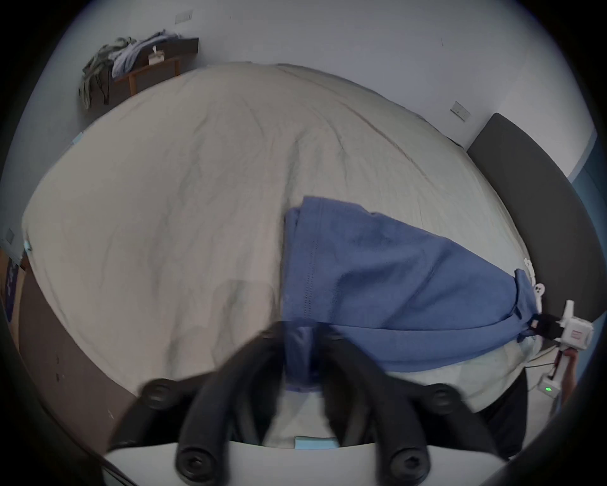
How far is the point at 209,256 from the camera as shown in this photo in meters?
0.146

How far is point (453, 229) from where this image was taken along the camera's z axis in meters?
0.259

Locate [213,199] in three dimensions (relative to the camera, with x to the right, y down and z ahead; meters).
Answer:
(-0.098, -0.048, 0.176)

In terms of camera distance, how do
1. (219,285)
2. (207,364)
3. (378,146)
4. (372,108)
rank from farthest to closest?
1. (372,108)
2. (378,146)
3. (219,285)
4. (207,364)

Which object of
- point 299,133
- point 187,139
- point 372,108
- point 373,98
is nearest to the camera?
point 187,139

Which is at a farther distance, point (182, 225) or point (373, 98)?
point (373, 98)

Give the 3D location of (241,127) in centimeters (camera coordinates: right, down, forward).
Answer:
(-10.9, -20.2, 25.8)

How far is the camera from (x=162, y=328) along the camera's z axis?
4.14 inches

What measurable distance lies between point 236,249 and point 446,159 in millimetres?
783

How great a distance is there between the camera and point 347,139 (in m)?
0.310

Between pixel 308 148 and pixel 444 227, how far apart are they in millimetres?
267

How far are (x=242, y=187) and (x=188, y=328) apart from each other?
155mm

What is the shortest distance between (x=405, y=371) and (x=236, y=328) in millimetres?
156

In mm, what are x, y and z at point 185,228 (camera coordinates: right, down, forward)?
(-117, -15, 153)

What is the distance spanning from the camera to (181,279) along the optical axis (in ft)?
0.425

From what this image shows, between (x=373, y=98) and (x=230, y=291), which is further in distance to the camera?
(x=373, y=98)

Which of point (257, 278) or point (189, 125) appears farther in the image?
point (189, 125)

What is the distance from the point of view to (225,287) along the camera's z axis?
136 millimetres

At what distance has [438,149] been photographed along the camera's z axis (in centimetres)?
54.8

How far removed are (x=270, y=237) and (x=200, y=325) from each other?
9.9 centimetres

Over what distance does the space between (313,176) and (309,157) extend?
0.045m

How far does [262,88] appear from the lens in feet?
1.330

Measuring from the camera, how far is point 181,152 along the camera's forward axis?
0.204 m
